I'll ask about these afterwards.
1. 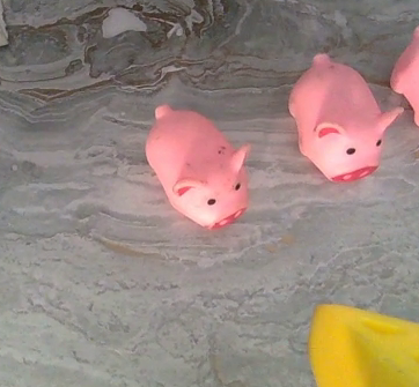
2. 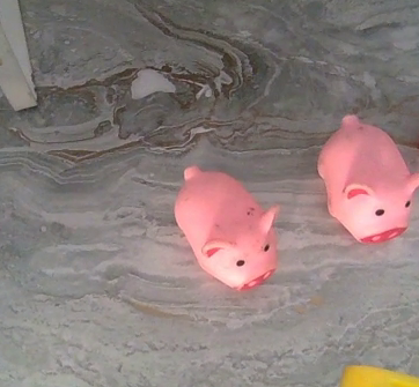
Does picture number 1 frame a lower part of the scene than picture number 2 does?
Yes

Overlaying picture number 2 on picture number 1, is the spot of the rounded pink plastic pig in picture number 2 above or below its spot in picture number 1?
Below

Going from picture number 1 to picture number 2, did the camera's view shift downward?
No

